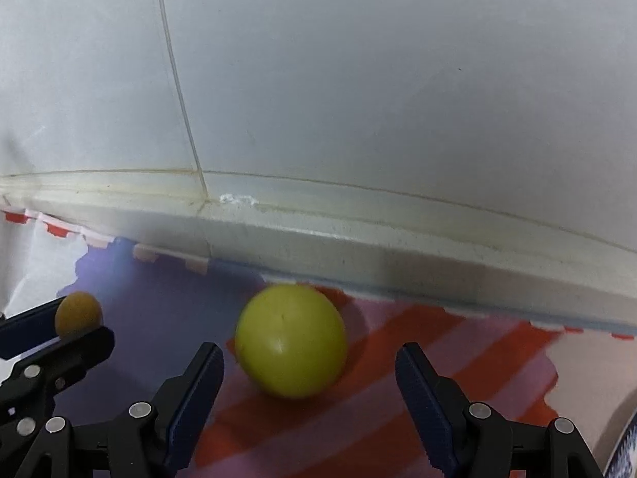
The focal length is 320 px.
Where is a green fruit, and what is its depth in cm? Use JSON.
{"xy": [289, 342], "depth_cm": 11.3}
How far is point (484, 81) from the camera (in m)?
0.087
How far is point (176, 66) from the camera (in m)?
0.113
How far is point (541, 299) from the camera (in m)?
0.130
